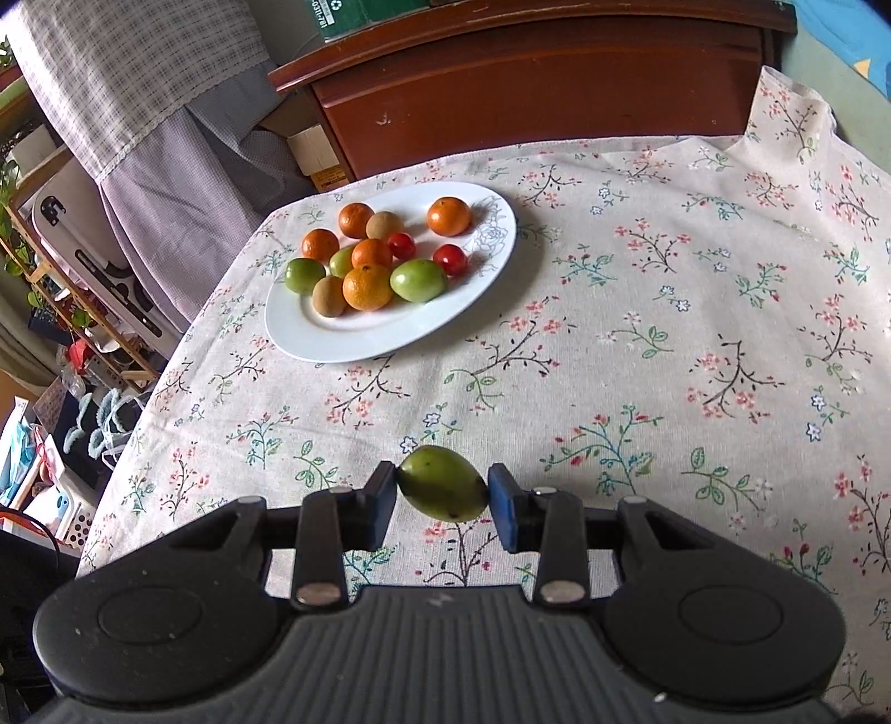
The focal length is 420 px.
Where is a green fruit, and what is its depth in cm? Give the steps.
Position in the image: (442, 490)
Edges: (408, 454), (477, 517)
Size in the image = √((477 - 408)² + (517 - 454)²) = 93 px
True size ≈ 3.3 cm
Distance = focal length · true size / size in the image = 420 · 3.3 / 93 = 14.9 cm
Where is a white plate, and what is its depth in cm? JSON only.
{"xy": [356, 340], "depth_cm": 26.2}
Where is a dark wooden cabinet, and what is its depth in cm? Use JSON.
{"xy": [529, 73], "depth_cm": 28.8}
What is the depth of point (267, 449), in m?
0.24
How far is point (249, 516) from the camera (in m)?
0.08
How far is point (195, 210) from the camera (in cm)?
53.4
